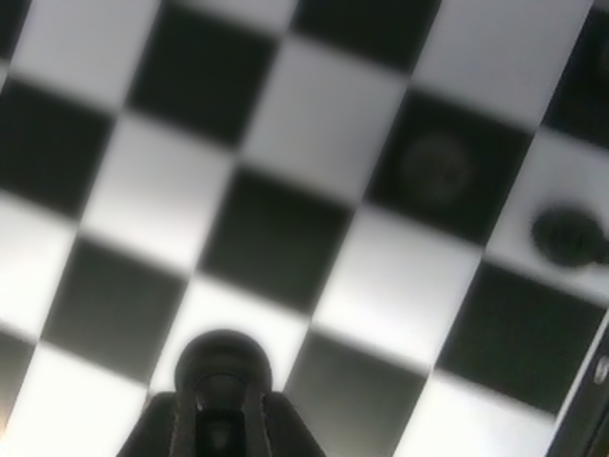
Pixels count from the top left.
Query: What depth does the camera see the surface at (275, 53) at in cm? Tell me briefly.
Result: Estimated at 15.8 centimetres.
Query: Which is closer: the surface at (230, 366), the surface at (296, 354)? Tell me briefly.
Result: The surface at (230, 366) is closer.
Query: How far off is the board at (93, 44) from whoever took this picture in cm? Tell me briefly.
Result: It's about 15.7 centimetres away.
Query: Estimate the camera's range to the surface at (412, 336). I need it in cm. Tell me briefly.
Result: Roughly 16.7 centimetres from the viewpoint.
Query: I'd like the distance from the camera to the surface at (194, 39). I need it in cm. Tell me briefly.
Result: About 15.7 centimetres.
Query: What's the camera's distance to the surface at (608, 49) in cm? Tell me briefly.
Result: The surface at (608, 49) sits about 15.8 centimetres away.
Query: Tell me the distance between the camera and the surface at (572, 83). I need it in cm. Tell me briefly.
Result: It's roughly 16.0 centimetres from the lens.
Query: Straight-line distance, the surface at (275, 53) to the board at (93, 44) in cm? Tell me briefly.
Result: I'd say 4.6 centimetres.
